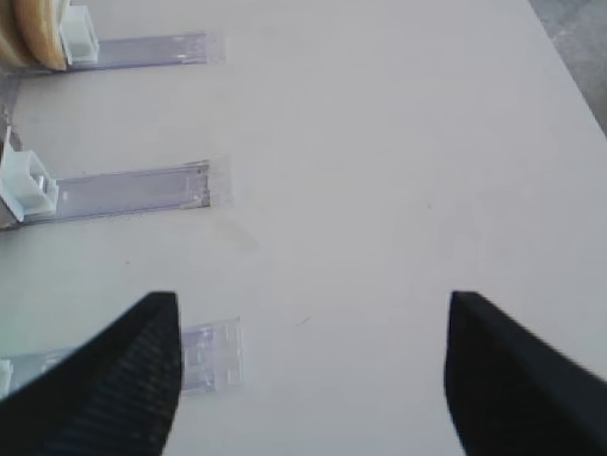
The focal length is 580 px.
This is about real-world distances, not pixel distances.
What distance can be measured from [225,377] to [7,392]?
115 mm

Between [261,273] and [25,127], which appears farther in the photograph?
[25,127]

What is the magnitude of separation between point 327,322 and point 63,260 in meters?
0.170

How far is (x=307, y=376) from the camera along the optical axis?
1.060ft

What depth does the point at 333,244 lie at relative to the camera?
37.2cm

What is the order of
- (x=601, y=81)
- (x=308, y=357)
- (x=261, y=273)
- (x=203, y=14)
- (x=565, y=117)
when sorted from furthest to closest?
(x=601, y=81), (x=203, y=14), (x=565, y=117), (x=261, y=273), (x=308, y=357)

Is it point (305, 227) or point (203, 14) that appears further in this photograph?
point (203, 14)

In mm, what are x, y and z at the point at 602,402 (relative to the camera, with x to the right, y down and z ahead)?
(39, 23, 77)

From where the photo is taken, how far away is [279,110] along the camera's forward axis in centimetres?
44.0

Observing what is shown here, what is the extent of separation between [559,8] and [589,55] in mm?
220

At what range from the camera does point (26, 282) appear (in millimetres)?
362

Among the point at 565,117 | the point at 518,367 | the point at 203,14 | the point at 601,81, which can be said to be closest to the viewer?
the point at 518,367

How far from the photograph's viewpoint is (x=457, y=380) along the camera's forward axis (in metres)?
0.114

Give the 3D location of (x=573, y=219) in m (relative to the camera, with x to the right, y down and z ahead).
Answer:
(0.175, -0.006, 0.376)

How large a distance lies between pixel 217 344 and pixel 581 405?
10.84 inches

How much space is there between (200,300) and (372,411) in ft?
0.389

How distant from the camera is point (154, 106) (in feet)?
1.462

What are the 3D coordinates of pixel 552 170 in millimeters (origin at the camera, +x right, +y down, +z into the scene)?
(172, -40, 399)

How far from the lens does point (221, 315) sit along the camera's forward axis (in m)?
0.345

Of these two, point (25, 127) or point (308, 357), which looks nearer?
point (308, 357)

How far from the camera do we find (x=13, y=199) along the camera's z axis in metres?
0.368

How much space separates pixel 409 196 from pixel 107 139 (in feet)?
0.729

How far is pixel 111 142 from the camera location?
426mm
